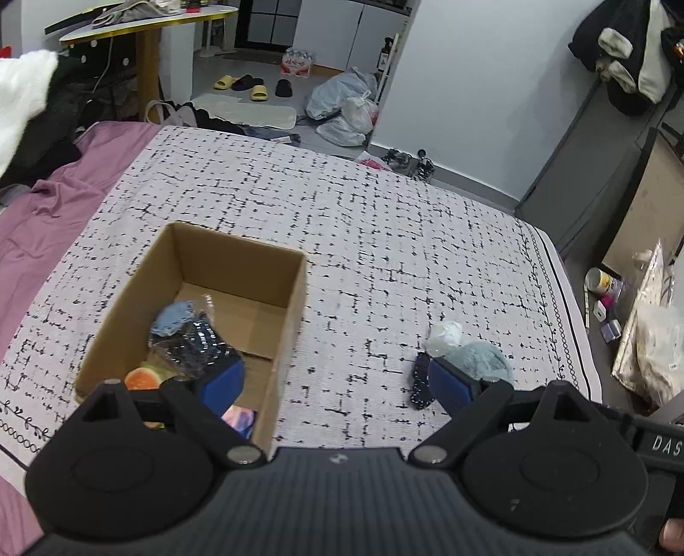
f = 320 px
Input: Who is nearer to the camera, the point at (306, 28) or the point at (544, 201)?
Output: the point at (544, 201)
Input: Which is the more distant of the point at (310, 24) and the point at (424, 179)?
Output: the point at (310, 24)
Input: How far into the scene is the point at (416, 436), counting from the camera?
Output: 1.0 feet
